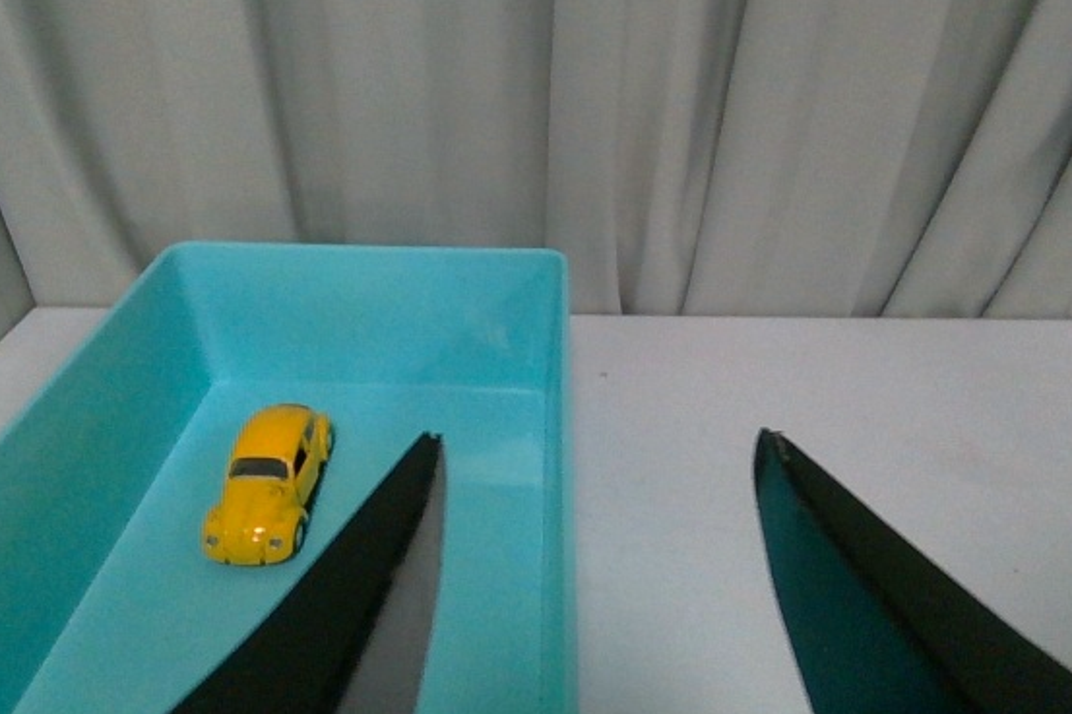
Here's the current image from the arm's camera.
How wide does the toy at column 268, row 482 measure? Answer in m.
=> roughly 0.044 m
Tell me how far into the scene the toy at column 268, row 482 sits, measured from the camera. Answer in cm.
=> The depth is 39.3 cm.
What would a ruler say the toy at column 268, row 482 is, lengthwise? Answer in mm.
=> Best guess, 89 mm.
